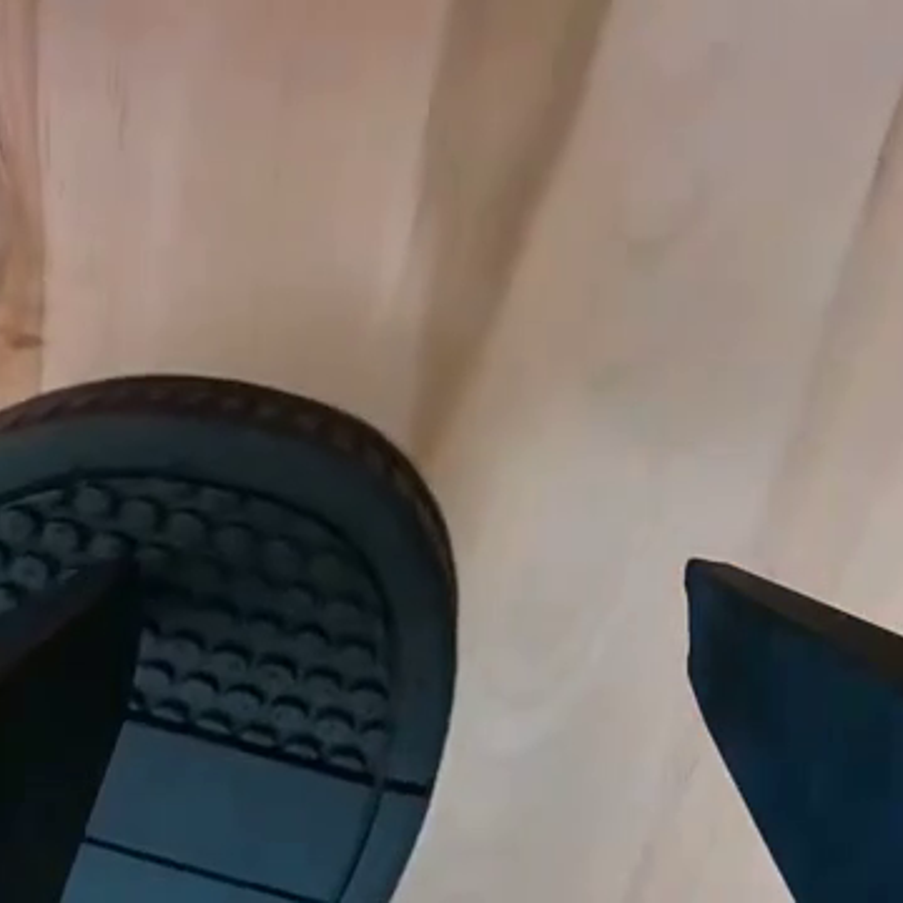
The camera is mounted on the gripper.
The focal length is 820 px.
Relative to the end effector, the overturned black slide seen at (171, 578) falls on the left.
